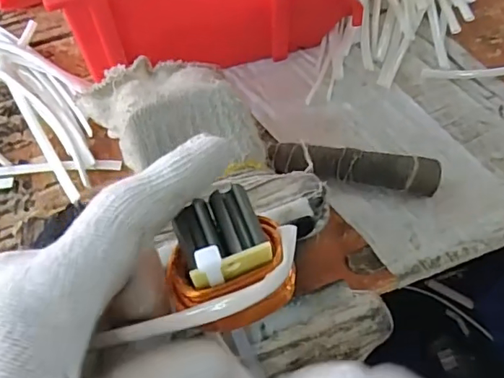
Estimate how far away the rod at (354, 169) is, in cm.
40.9
